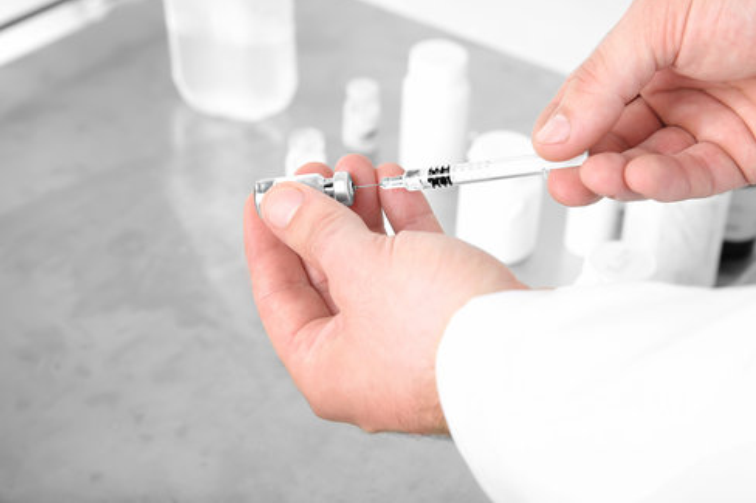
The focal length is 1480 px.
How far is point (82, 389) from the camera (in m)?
0.658
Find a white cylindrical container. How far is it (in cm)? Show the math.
Pixel: (436, 113)
Edge pixels: (436, 39), (442, 225)
Apparent size = sqrt((442 - 436)**2 + (225 - 39)**2) = 186 px
True size ~ 9.3 cm
Depth = focal length * true size / apparent size = 1480 * 9.3 / 186 = 74.0 cm
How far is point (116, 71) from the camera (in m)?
0.873
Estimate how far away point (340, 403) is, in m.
0.558
